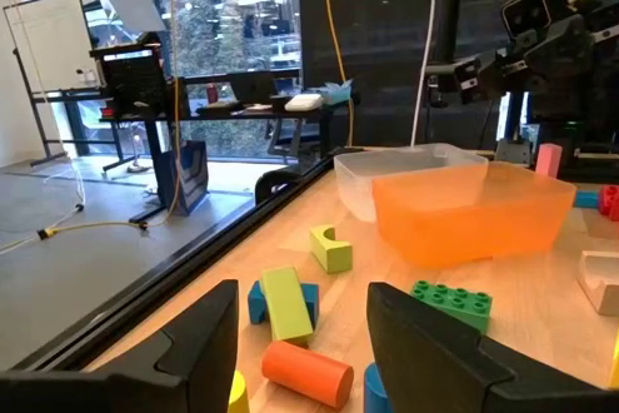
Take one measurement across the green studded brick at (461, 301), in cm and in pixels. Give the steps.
Actual size ≈ 6.2 cm
Edges: (422, 280), (489, 316)
Size in pixels = √((489 - 422)² + (316 - 280)²) = 76 px
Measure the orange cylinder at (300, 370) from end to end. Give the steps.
Actual size ≈ 6.2 cm
Edges: (264, 357), (349, 389)
Size in pixels = √((349 - 264)² + (389 - 357)²) = 91 px
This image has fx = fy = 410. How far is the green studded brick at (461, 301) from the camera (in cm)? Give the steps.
Depth = focal length · actual size / size in pixels = 410 · 6.2 / 76 = 33.4 cm
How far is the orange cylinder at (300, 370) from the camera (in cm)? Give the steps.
Depth = focal length · actual size / size in pixels = 410 · 6.2 / 91 = 27.9 cm
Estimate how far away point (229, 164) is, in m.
3.921
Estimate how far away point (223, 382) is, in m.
0.083
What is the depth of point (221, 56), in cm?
351.4
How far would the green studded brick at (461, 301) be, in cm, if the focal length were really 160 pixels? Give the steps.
Depth = focal length · actual size / size in pixels = 160 · 6.2 / 76 = 13.1 cm
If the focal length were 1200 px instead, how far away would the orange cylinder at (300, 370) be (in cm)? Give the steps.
Depth = focal length · actual size / size in pixels = 1200 · 6.2 / 91 = 81.8 cm
